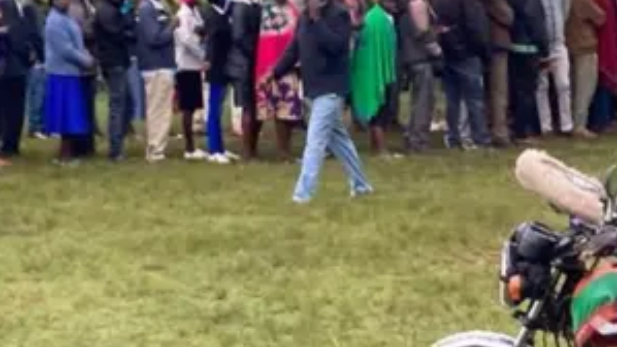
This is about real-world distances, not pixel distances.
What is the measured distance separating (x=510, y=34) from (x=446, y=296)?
8.27 metres

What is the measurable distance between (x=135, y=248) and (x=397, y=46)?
18.9 feet

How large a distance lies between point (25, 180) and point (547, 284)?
36.0ft

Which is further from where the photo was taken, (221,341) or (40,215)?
(40,215)

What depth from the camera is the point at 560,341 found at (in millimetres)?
6379

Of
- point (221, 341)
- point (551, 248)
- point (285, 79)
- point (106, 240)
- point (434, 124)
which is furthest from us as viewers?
point (434, 124)

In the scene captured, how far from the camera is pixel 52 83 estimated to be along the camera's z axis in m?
17.7

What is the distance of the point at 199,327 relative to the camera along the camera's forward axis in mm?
10137

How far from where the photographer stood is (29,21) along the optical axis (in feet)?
59.6

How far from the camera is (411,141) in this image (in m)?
18.4

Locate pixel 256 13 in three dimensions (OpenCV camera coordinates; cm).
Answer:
(-48, -149, 1797)

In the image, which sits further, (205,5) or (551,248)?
(205,5)

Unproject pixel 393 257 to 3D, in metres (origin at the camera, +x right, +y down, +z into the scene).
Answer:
(0.54, 0.53, 12.17)

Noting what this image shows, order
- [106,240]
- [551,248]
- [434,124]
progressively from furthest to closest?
[434,124] → [106,240] → [551,248]

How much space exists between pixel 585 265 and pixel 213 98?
12143 mm

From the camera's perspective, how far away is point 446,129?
19.3 meters

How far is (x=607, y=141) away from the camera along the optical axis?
1948cm

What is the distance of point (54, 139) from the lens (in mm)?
20327

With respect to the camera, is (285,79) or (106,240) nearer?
(106,240)

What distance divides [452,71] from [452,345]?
12.1m

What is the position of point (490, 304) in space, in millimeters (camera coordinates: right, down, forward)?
(1005, 725, 10593)

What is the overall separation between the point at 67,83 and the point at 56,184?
5.16 feet

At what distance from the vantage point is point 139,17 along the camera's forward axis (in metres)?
17.9
